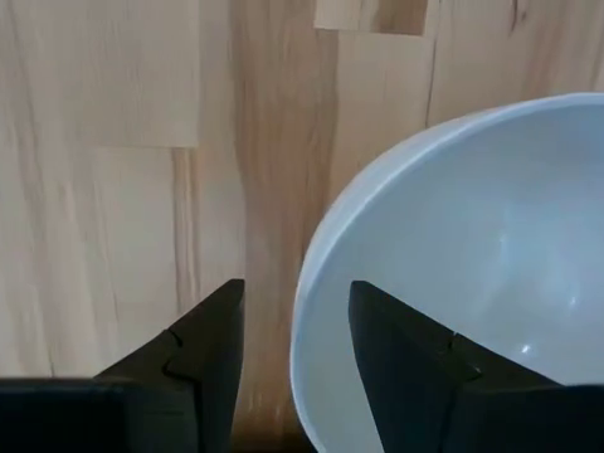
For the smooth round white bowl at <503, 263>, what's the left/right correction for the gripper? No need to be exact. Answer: 9cm right
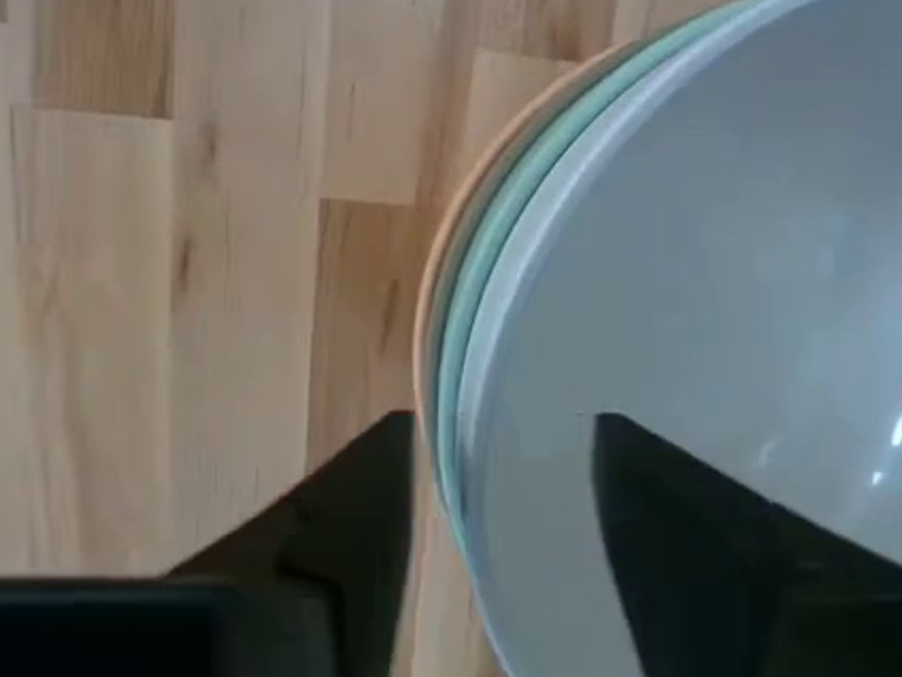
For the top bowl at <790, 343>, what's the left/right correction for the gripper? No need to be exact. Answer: 7cm right
